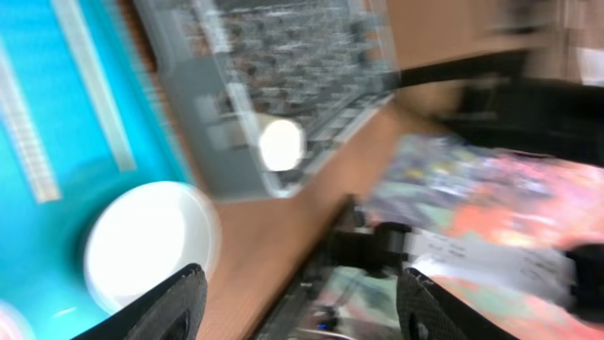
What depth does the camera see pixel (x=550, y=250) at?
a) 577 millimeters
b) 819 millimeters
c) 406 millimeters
c

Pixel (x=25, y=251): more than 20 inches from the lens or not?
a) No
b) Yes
a

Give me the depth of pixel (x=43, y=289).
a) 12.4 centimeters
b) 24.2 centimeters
b

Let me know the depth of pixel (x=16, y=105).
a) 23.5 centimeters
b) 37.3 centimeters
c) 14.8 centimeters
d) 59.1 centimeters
a

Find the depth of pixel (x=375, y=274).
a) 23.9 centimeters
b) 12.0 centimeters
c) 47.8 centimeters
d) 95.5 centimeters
c

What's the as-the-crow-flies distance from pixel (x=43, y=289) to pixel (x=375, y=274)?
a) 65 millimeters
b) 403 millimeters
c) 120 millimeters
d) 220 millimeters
b

